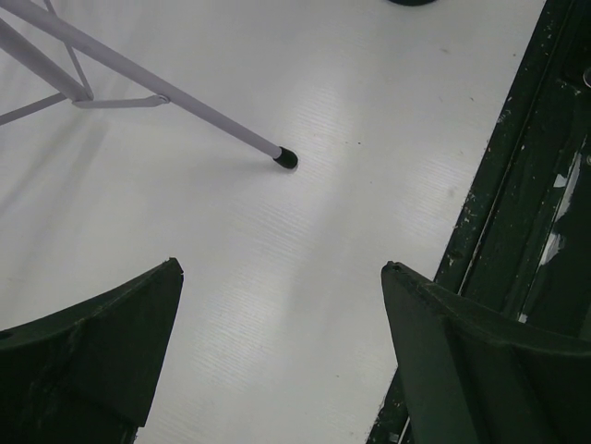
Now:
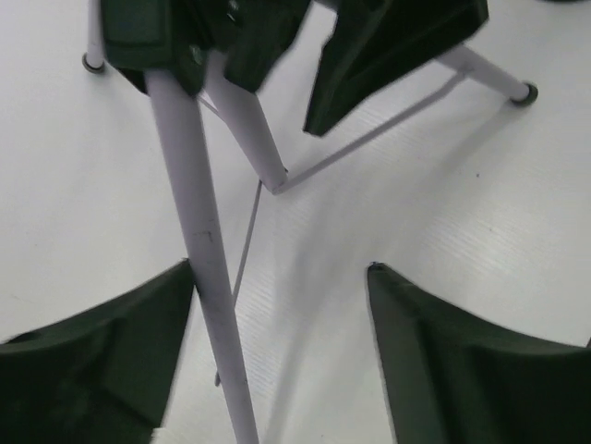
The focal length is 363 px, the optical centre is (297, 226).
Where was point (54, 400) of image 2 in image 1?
on the gripper
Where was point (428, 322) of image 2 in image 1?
on the gripper
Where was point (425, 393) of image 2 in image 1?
on the gripper
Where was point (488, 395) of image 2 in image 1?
on the gripper
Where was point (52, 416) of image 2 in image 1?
on the gripper
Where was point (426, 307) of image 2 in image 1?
on the gripper
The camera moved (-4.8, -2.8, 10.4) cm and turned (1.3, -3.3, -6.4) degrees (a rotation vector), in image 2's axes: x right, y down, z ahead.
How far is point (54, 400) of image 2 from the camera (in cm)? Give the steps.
In image 1: it moves with the camera, so can't triangulate
Depth: about 6.3 cm
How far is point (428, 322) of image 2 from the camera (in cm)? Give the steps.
In image 1: it moves with the camera, so can't triangulate
Depth: about 8.5 cm
